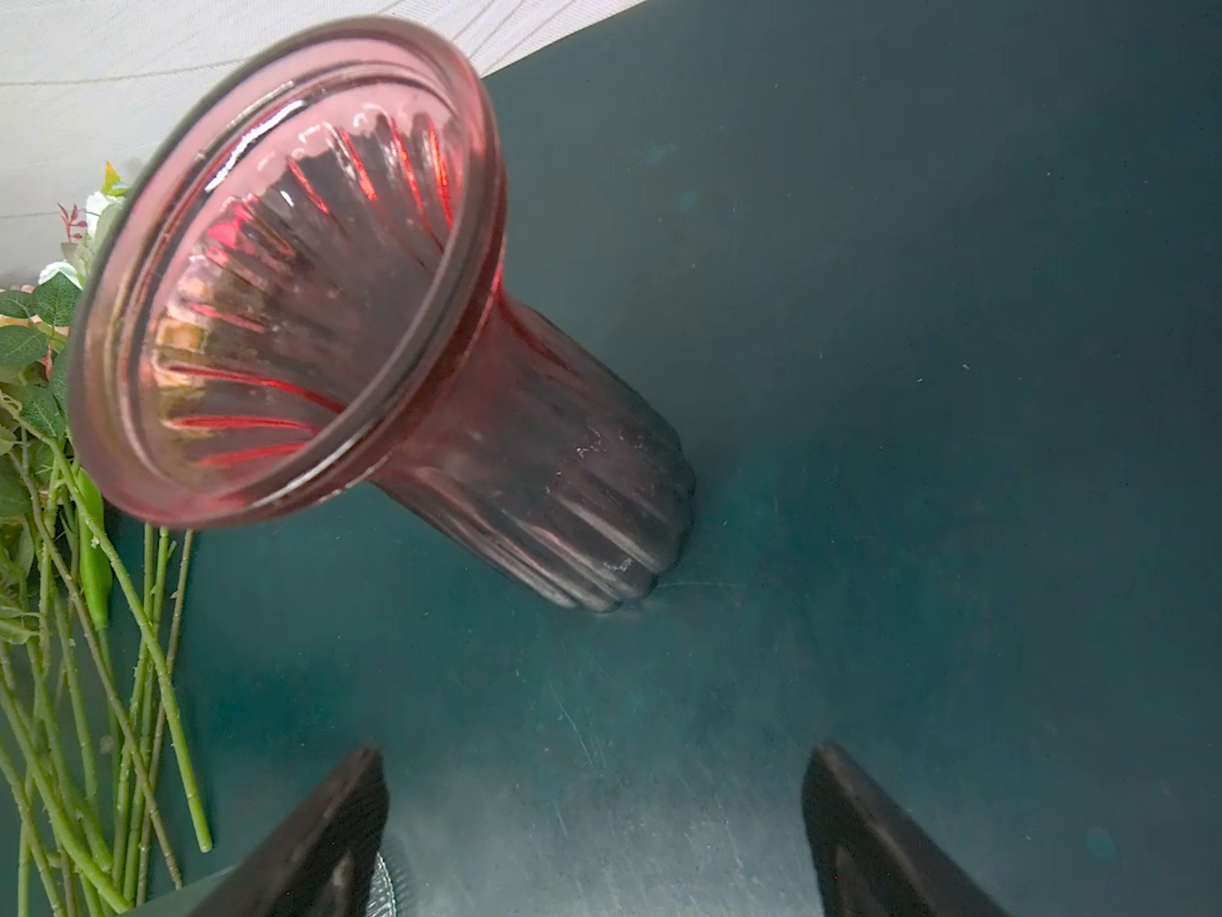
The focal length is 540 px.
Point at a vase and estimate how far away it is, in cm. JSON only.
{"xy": [296, 227], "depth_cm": 14.5}
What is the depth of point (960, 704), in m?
0.226
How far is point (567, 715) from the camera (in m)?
0.278
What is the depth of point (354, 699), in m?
0.322
